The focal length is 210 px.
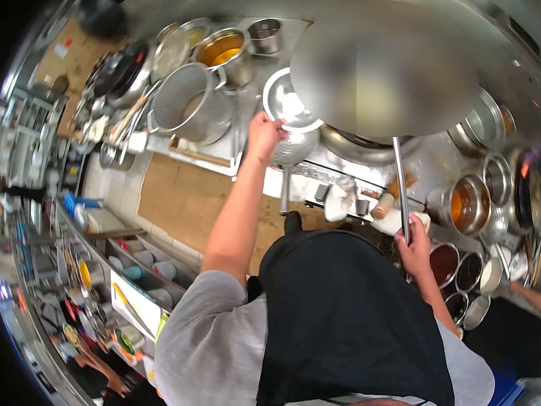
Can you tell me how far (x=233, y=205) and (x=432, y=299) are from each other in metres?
0.502

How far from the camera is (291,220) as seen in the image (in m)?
1.431

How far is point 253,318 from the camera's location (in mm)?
210

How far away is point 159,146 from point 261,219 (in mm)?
949

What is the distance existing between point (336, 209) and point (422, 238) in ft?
0.994

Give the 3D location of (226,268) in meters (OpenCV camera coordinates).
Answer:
(-0.091, 0.132, 0.402)

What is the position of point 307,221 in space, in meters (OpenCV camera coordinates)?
(0.270, 0.135, 1.506)

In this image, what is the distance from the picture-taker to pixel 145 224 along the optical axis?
180.6 centimetres

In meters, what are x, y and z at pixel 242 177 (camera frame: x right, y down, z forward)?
(-0.061, -0.054, 0.446)

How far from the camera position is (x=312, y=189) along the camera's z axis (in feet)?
2.405

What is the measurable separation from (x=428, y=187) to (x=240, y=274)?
824 mm

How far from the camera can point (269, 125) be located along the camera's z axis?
45.7 cm

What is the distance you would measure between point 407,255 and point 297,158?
54.5cm

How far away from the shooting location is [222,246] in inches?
15.74

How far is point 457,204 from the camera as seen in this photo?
0.646 metres

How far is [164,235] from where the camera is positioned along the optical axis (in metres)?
1.723

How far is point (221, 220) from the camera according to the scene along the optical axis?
428 mm

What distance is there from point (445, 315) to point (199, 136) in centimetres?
103.6
